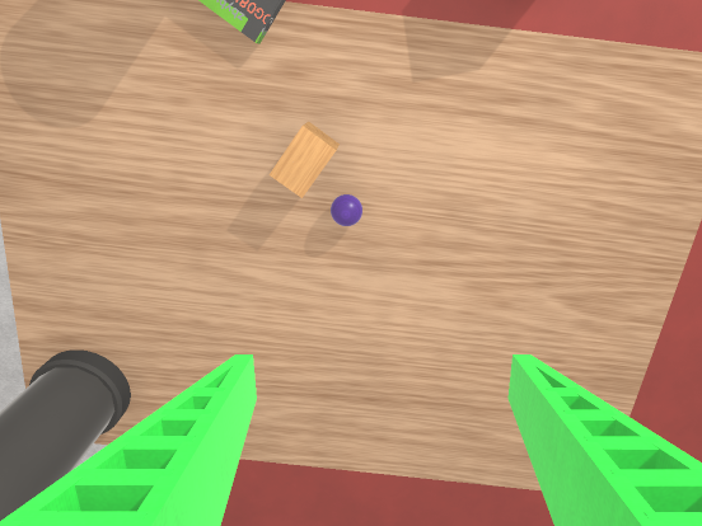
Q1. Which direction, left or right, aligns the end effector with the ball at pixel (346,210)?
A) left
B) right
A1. A

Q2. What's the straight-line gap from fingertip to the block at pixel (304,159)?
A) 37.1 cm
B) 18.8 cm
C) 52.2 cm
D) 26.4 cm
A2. D

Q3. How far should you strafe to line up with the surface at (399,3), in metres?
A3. 0.020 m right

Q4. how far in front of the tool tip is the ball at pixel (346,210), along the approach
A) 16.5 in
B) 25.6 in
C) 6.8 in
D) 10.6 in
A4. D

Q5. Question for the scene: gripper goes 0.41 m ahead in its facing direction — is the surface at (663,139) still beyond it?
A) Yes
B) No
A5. B

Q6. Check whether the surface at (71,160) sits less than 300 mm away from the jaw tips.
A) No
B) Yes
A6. A

